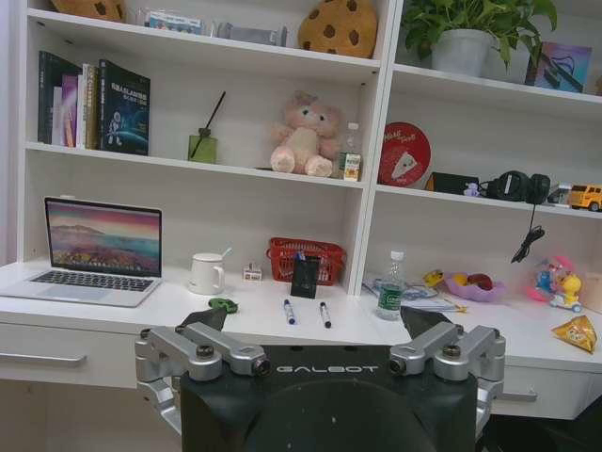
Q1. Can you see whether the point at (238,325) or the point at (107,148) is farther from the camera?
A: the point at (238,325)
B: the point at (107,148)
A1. B

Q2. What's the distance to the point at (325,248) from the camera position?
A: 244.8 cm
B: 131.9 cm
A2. B

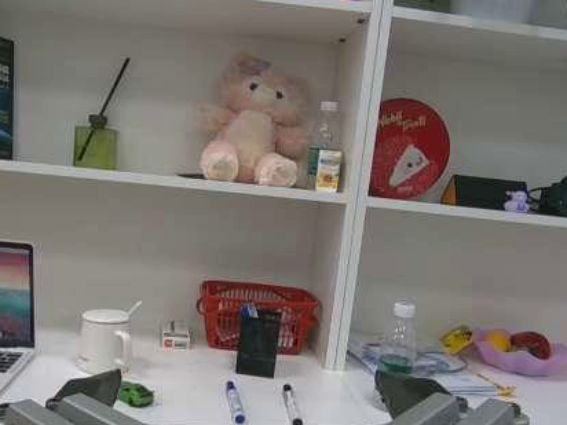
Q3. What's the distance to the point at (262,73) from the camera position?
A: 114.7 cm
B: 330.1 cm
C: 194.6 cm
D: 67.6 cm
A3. A

